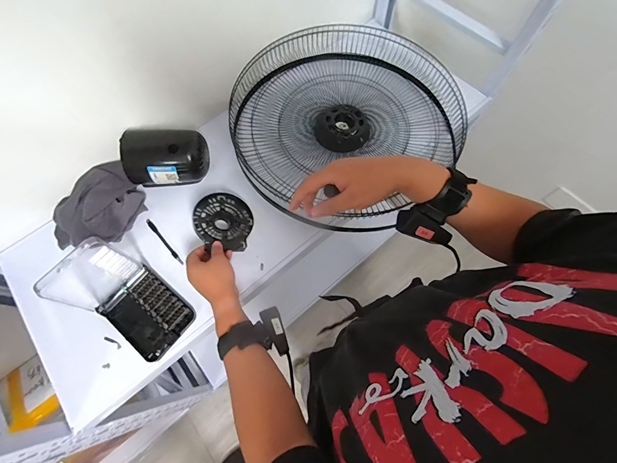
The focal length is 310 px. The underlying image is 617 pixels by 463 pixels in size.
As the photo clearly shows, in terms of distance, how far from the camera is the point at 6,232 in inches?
24.87

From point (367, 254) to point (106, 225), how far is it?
974mm

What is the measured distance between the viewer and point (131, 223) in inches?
24.65

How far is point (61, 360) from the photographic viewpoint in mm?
547

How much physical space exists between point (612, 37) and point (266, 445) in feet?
2.919

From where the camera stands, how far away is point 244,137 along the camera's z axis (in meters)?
0.681

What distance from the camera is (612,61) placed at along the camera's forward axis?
2.018 ft

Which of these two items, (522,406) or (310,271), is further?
(310,271)

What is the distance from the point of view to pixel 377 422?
0.258 meters

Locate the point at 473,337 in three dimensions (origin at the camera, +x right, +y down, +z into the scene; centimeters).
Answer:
(14.0, 9.0, 27.1)

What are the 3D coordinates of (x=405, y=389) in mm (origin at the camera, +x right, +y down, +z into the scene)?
(85, 140, 280)

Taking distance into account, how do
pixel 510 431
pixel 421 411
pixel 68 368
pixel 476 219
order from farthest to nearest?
1. pixel 68 368
2. pixel 476 219
3. pixel 421 411
4. pixel 510 431

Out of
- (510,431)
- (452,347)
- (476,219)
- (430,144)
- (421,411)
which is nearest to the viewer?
(510,431)

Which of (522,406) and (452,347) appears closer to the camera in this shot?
(522,406)

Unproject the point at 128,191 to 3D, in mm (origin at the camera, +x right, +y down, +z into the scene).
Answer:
(-378, -84, 635)

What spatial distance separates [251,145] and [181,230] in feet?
0.768

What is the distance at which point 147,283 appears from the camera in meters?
0.575

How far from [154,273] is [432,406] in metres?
0.535

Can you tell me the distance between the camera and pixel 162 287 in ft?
1.882

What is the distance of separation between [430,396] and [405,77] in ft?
2.394

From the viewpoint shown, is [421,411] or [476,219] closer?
[421,411]

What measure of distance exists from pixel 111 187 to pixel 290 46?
516 mm

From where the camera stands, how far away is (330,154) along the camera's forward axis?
0.692 m
